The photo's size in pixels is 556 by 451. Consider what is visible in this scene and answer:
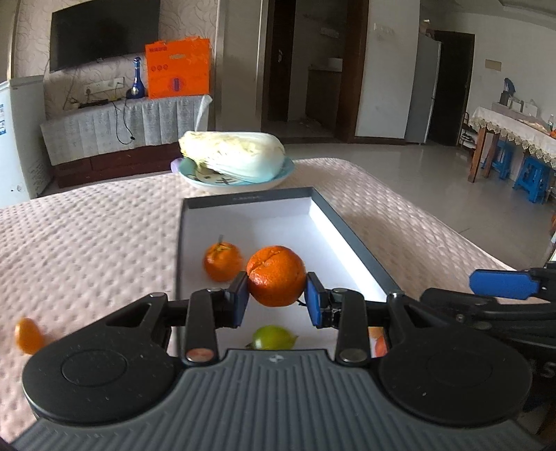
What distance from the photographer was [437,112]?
10.120ft

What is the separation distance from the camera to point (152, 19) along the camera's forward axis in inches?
51.98

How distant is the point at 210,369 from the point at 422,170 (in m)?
2.633

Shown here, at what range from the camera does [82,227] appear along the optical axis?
1.019 feet

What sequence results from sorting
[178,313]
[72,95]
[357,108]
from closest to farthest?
[178,313], [72,95], [357,108]

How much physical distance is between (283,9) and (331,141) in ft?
6.369

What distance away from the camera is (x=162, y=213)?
0.358 meters

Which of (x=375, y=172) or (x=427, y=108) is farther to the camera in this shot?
(x=427, y=108)

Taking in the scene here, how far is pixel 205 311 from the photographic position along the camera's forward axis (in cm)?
8.5

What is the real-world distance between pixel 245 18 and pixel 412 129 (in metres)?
2.400

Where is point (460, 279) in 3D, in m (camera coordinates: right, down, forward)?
(0.231, 0.078, 0.262)

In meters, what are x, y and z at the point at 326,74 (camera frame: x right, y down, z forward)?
(0.612, -1.783, 2.848)

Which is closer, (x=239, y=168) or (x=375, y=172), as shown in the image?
(x=239, y=168)

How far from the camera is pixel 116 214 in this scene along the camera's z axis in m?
0.347

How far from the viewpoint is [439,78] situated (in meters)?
2.785

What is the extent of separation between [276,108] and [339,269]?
11.000ft

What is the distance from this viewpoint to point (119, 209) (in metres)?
0.359

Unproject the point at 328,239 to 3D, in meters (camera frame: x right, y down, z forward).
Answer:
(0.063, 0.026, 0.315)

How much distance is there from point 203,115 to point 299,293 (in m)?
1.649

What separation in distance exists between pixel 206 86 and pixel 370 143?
195.6cm

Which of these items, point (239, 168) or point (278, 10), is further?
point (278, 10)

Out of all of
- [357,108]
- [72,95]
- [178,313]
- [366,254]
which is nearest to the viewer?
[178,313]

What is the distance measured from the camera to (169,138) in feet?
5.140
